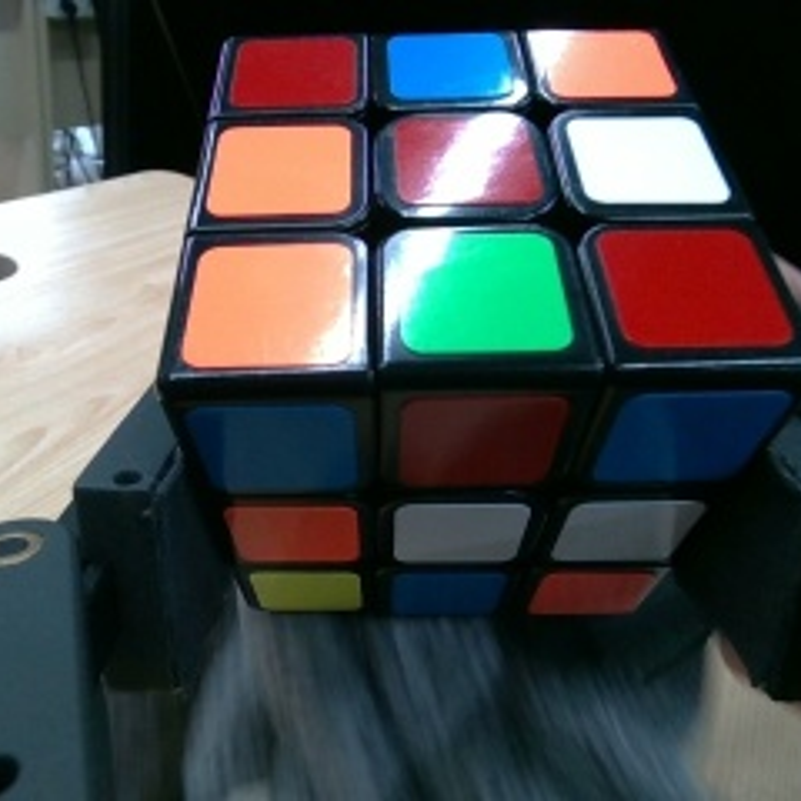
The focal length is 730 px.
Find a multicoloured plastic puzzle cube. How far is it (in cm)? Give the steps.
Location: (492, 358)
Edge pixels: (171, 322), (799, 322)
Size in the image = 799 − 171 = 628 px
Physical size ≈ 6.1 cm
Distance from the camera = focal length × physical size ÷ size in the image = 730 × 6.1 ÷ 628 = 7.1 cm
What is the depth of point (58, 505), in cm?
28.9
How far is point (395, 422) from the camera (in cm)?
7.3
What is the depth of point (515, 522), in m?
0.089
